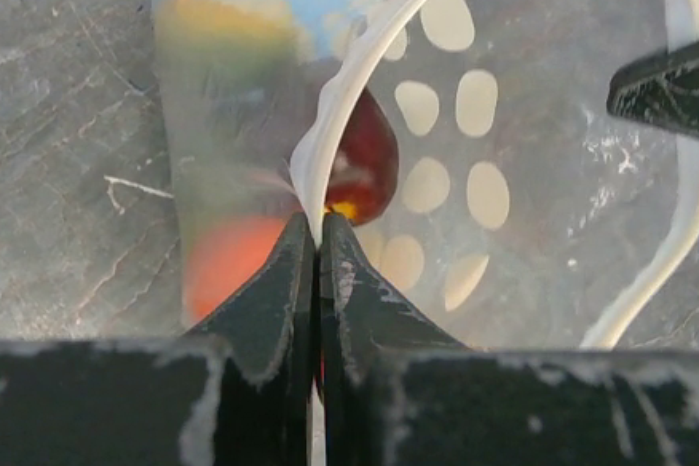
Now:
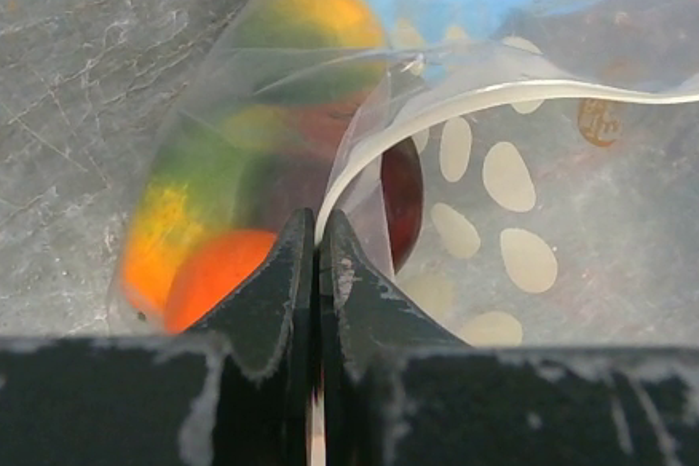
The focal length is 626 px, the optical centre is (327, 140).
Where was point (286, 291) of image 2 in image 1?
on the gripper
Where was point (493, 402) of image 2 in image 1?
on the gripper
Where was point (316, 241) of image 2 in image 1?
on the gripper
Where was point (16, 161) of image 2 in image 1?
out of view
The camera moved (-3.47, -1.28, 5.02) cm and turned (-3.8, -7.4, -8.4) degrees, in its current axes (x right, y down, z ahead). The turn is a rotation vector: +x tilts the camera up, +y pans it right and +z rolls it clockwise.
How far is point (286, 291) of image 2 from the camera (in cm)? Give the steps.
In image 1: it moves with the camera, so can't triangulate
Depth ≈ 9.5 cm
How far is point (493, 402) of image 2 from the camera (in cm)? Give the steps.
In image 1: it moves with the camera, so can't triangulate
Depth ≈ 3.2 cm
